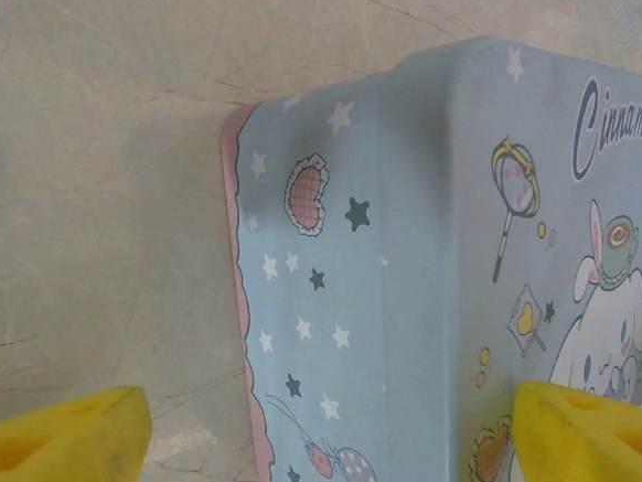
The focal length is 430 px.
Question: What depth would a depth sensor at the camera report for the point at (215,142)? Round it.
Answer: It's about 12 centimeters away.

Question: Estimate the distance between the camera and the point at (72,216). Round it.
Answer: 10 centimeters, roughly.

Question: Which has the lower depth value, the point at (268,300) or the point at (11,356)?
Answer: The point at (11,356) is closer to the camera.

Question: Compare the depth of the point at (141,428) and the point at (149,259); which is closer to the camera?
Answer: The point at (141,428) is closest.

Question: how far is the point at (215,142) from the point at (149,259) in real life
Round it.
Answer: 4 centimeters or so.

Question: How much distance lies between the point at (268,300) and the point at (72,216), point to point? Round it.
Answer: Best guess: 5 centimeters.

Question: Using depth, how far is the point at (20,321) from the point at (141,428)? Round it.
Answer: Just about 4 centimeters.

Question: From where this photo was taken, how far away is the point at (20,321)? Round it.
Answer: Around 9 centimeters.

